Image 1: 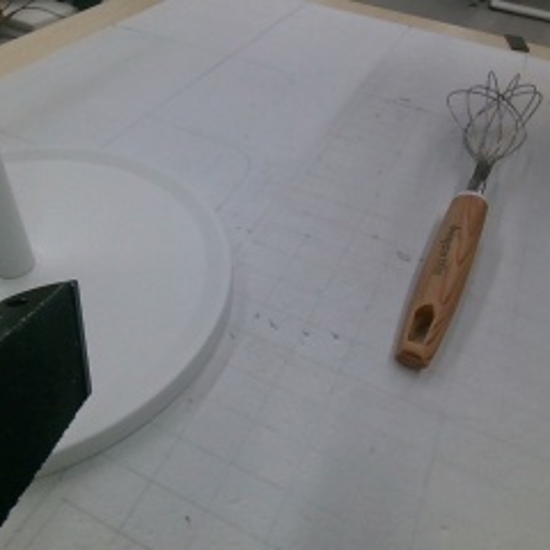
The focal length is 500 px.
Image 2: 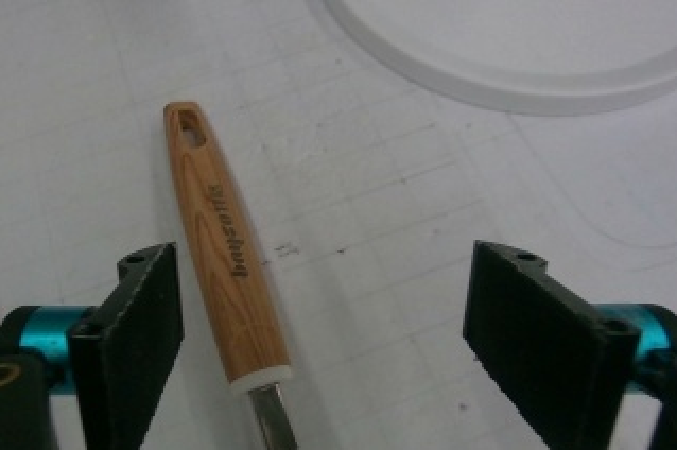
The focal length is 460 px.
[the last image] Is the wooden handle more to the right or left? Left
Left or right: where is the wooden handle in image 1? Right
